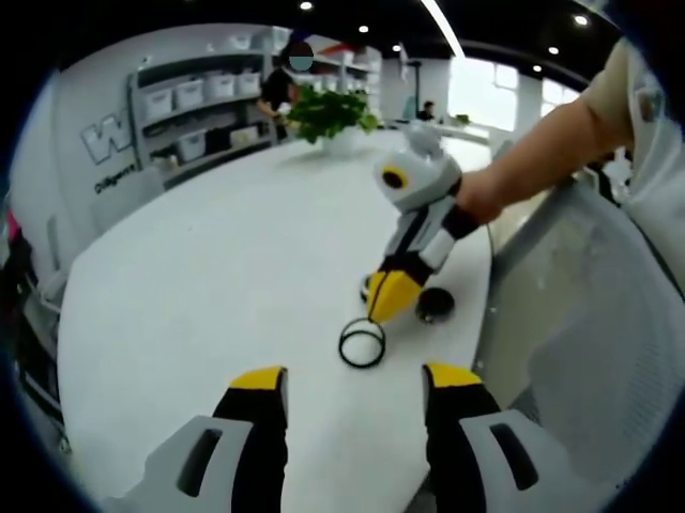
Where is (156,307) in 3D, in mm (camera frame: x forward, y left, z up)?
(251, 297, -67)

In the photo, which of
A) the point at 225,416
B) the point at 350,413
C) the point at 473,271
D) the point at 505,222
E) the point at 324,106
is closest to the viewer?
the point at 225,416

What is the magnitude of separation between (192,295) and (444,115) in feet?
16.11

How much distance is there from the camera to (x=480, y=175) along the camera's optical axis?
21.4cm

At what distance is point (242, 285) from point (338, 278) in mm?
134

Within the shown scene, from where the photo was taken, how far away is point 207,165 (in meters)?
1.93

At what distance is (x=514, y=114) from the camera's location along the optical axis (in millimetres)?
2900

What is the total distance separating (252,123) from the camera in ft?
7.18

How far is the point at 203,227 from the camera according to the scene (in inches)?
17.10

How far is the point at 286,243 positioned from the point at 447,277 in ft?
0.83

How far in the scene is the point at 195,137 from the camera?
1.52m

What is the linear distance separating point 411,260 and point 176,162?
2.19m

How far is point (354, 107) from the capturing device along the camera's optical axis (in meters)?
0.67

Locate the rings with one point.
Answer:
(363,342)

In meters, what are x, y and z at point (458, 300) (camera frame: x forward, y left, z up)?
(0.257, -0.133, -0.046)

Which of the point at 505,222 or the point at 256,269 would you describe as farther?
the point at 505,222

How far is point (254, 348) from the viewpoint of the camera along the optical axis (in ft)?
0.70

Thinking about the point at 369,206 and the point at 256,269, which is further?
the point at 369,206

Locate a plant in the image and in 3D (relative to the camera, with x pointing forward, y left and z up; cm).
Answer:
(333, 112), at (68.0, 6.2, 53.4)
